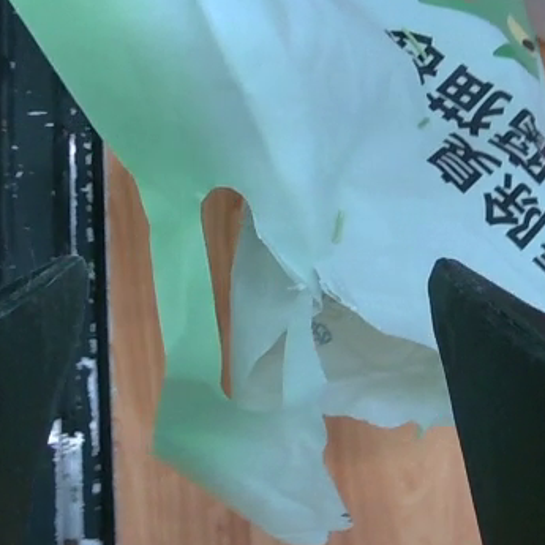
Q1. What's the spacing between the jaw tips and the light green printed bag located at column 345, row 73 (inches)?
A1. 3.4

